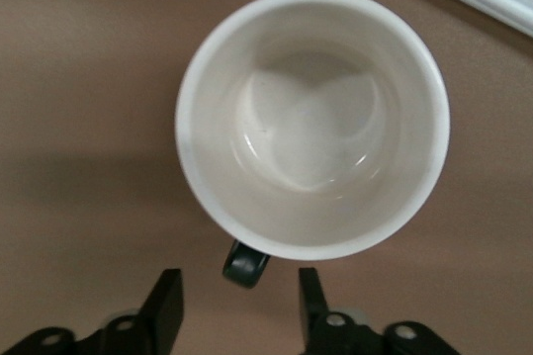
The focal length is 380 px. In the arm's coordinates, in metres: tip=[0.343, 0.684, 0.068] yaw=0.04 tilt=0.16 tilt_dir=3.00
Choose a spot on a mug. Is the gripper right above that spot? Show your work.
Mug: pixel (312, 119)
Going straight down, the gripper lands at: (241, 283)
Error right in the picture: about 0.031 m
Error up in the picture: about 0.070 m
Picture right, in the arm's axes = (cos(yaw), sin(yaw)) = (cos(0.04), sin(0.04)) = (0.999, 0.040)
Picture up, in the arm's axes = (-sin(yaw), cos(yaw)) = (-0.040, 0.999)
Move = error right * picture right + error up * picture up = 0.031 * (0.999, 0.040) + 0.070 * (-0.040, 0.999) = (0.028, 0.071) m
Target = tip + move = (0.343, 0.684) + (0.028, 0.071) = (0.371, 0.755) m
Distance to move = sqrt(0.028^2 + 0.071^2) = 0.076 m
Lined up (within 0.02 m)? 0.076 >= 0.02, so no
